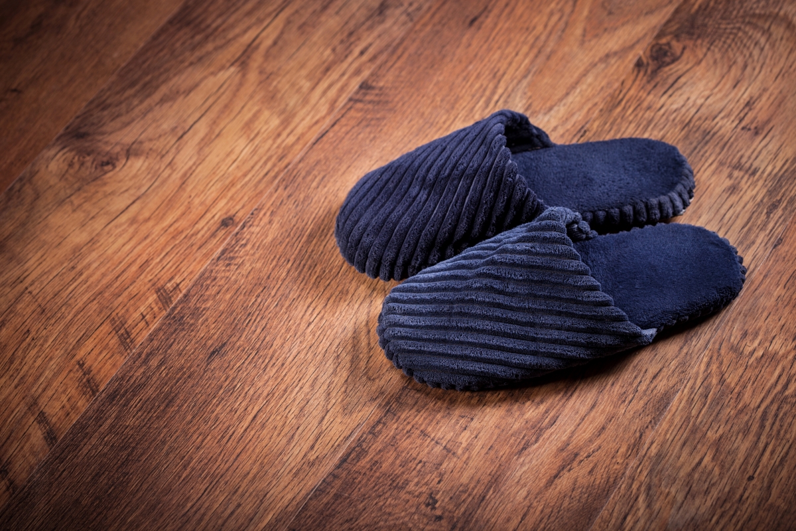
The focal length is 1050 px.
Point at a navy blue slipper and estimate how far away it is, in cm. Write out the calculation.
Pixel: (552, 300)
Opposite edges: (381, 338), (740, 259)
Size in the image = sqrt((740 - 381)^2 + (338 - 259)^2) = 368 px
Real size ≈ 25.9 cm
Depth = focal length * real size / size in the image = 1050 * 25.9 / 368 = 73.9 cm
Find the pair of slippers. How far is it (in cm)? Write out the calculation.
Pixel: (529, 251)
Opposite edges: (345, 257), (733, 247)
Size in the image = sqrt((733 - 345)^2 + (257 - 247)^2) = 388 px
Real size ≈ 28.1 cm
Depth = focal length * real size / size in the image = 1050 * 28.1 / 388 = 76.0 cm
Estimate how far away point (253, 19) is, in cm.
99.1
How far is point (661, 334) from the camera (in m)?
0.765
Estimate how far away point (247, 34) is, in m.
0.983
